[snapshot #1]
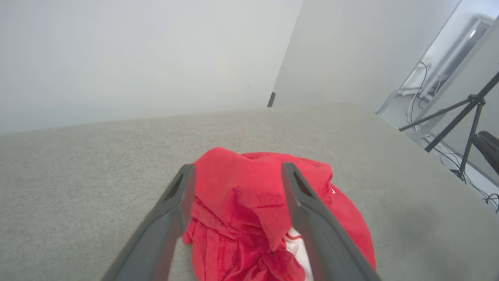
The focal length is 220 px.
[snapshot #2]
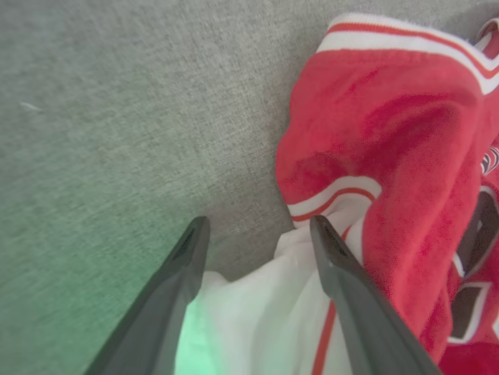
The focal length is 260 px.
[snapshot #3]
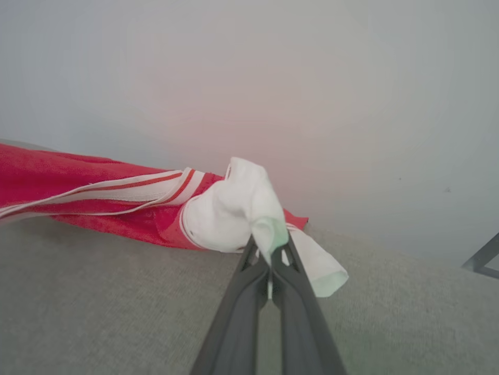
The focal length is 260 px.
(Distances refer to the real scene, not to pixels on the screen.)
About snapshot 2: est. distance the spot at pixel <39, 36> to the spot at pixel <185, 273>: 3.5 inches
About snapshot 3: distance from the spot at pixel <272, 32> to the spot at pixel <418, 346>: 12.8 inches
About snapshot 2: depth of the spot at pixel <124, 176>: 3.8 inches
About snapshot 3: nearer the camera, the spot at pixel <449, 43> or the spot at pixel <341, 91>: the spot at pixel <449, 43>
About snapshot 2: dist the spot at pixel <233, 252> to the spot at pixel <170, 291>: 2.1 inches
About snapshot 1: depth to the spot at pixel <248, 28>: 22.1 inches
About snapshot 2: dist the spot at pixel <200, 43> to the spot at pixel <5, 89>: 2.6 inches
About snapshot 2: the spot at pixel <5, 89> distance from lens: 3.2 inches
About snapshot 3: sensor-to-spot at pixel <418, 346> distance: 6.8 inches
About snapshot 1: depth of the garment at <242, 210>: 7.9 inches
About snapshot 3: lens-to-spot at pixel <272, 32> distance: 11.1 inches
